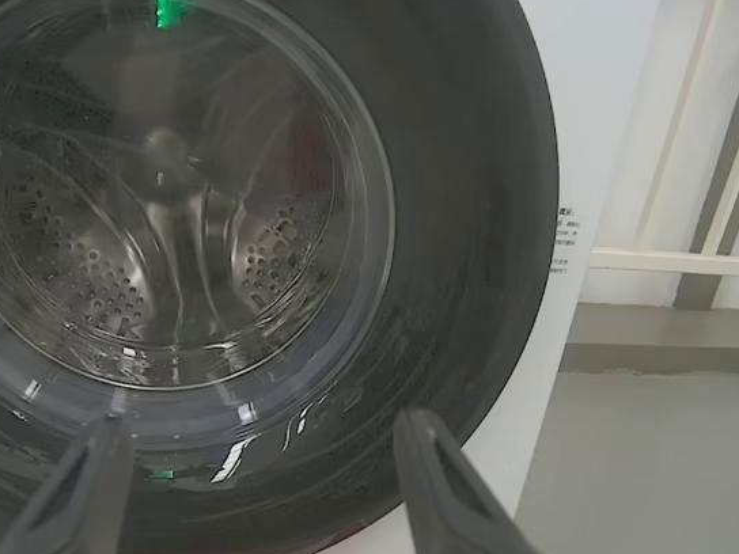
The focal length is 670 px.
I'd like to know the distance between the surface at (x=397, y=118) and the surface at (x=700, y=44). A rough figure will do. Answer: 134 centimeters
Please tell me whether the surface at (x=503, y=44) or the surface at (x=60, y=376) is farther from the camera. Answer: The surface at (x=60, y=376)
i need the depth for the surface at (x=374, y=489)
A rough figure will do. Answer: 46 centimeters
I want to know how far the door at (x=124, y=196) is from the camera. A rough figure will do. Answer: 44 centimeters
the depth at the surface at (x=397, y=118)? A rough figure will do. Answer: 41 centimeters
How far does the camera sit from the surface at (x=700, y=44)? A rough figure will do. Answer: 151 centimeters
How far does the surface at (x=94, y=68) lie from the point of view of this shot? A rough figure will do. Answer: 40 centimeters
